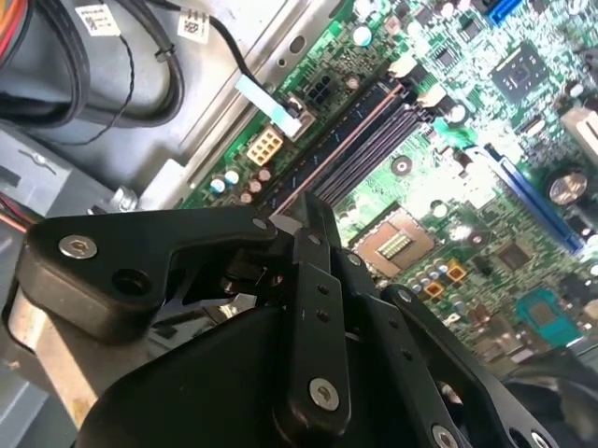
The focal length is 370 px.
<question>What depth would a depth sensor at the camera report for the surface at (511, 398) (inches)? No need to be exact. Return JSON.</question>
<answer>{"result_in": 3}</answer>
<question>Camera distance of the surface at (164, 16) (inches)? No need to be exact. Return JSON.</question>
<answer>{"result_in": 7}</answer>
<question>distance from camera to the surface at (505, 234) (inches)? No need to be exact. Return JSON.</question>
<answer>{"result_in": 9}</answer>
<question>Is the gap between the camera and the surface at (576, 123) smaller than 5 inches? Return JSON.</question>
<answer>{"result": false}</answer>
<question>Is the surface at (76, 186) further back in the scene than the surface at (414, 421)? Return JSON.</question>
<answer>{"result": true}</answer>
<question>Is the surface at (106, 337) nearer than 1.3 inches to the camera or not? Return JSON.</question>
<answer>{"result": false}</answer>
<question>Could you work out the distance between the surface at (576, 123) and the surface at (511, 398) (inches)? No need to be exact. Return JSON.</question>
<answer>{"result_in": 6}</answer>
